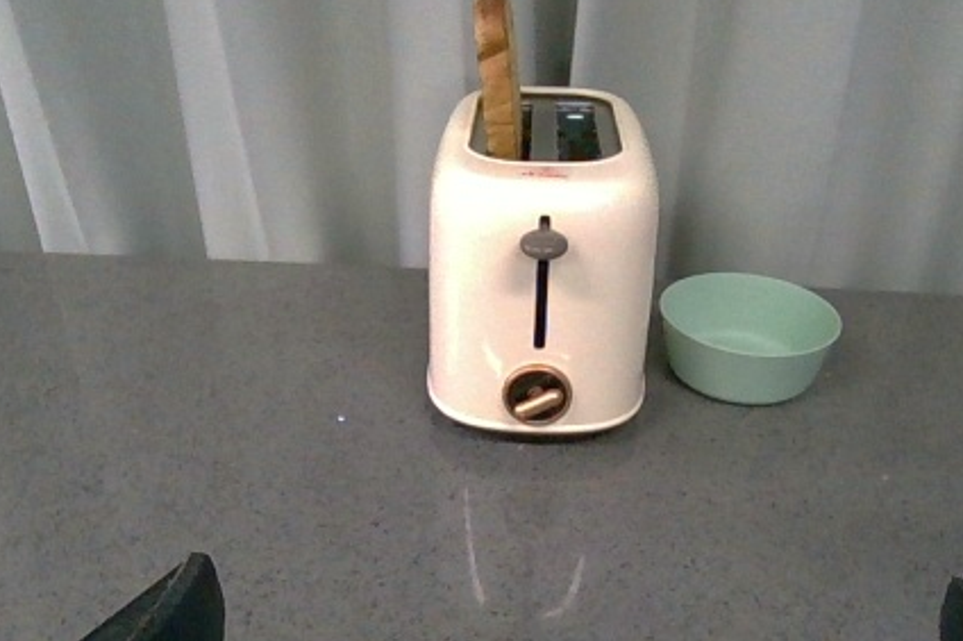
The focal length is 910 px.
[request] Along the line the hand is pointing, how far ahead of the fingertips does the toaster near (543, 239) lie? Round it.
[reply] It's 36 cm.
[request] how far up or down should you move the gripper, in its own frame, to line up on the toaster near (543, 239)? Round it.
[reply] Go 9 cm down.
